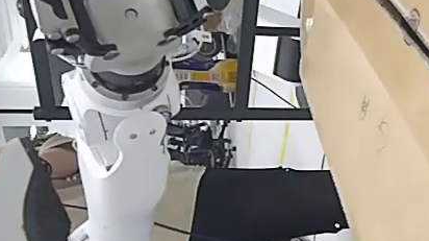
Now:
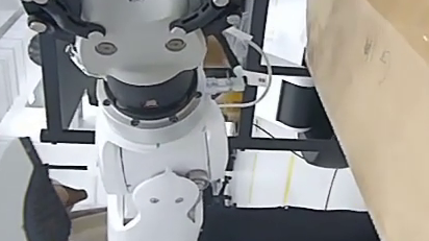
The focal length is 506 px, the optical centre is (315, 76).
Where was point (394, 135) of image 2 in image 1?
[398, 219]
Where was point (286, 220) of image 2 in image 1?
[283, 183]
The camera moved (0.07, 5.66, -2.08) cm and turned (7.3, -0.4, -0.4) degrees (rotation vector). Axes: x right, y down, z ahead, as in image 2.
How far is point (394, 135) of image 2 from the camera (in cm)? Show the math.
Same point in image 1: (398, 219)
Lens distortion: small
Corrected for the turn = (398, 219) rotated by (-7.3, 0.4, 0.4) degrees = (404, 292)
Shift in y = 292 - 135 = 157 px
Pixels from centre = 292 - 76 = 216 px
Depth = (focal length * move down - pixels from centre * move ahead) / shift = (506 * 5.66 - 216 * (-2.08)) / 157 = (2863.96 - (-449.28)) / 157 = 3313.24 / 157 = 21.1 cm
